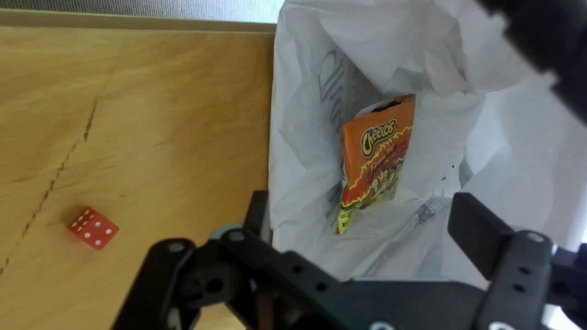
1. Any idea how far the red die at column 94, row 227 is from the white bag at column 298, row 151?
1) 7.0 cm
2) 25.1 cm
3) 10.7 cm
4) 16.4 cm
4
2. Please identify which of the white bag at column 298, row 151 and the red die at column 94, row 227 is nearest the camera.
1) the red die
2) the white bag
1
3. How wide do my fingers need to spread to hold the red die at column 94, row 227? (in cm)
2.0 cm
